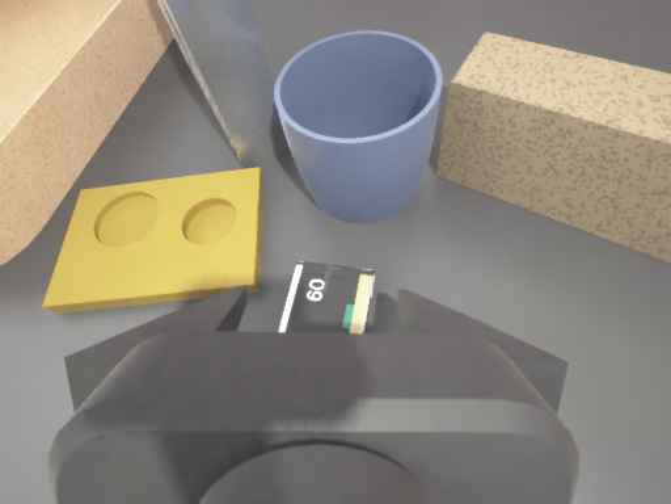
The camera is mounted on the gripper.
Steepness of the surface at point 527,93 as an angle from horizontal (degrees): 2
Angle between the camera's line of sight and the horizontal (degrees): 60
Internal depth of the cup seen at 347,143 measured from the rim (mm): 67
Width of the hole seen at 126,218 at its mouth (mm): 41
